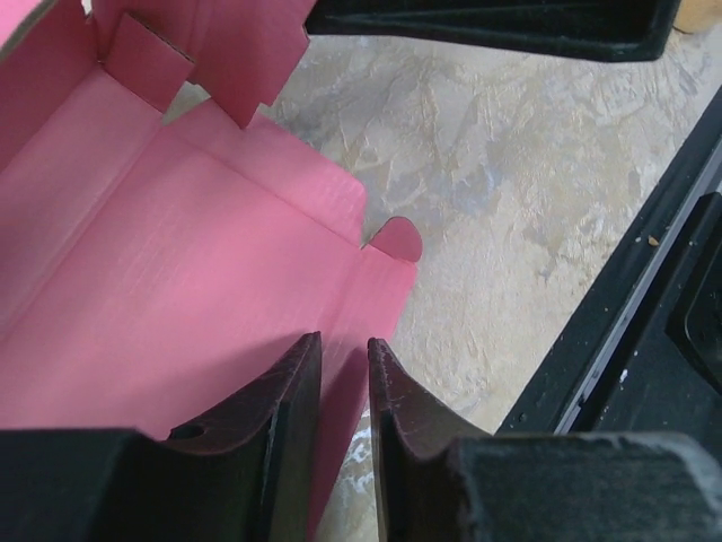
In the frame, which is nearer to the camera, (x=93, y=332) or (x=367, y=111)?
(x=93, y=332)

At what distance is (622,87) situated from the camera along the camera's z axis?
278 millimetres

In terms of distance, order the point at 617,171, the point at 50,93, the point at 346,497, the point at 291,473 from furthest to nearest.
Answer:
the point at 617,171 > the point at 346,497 > the point at 50,93 > the point at 291,473

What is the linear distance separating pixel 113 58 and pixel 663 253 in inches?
11.76

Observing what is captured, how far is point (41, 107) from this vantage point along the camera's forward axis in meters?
0.12

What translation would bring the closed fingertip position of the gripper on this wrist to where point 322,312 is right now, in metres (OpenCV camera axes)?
(-0.008, -0.011, 0.008)

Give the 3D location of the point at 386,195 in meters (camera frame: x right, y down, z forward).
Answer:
(0.007, -0.032, 0.179)

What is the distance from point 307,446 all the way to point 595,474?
0.359 feet

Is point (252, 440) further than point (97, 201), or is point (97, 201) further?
point (97, 201)

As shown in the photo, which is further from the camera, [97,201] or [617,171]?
[617,171]

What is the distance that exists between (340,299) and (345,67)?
97 millimetres

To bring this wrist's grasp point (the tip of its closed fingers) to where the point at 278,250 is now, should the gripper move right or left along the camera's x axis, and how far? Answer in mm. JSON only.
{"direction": "left", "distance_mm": 23}

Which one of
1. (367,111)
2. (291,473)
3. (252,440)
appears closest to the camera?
(252,440)

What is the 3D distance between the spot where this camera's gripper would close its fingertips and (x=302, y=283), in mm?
27

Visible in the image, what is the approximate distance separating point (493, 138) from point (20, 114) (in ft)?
0.60

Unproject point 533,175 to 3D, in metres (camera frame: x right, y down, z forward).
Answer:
(0.084, -0.050, 0.223)

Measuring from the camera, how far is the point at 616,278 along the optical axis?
242mm

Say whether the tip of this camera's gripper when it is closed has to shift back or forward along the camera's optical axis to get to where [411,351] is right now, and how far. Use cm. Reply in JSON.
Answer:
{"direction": "forward", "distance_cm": 2.3}

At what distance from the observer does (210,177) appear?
146mm

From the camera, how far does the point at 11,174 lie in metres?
0.12

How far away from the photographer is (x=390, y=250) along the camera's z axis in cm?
17.4

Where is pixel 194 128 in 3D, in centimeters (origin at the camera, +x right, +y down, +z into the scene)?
(-5.8, -4.9, 14.6)

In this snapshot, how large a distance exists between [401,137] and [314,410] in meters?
0.12

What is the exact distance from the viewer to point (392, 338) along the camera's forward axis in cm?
16.9

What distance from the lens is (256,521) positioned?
6.9cm

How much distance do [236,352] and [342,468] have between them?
0.05m

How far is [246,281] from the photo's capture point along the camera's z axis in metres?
0.15
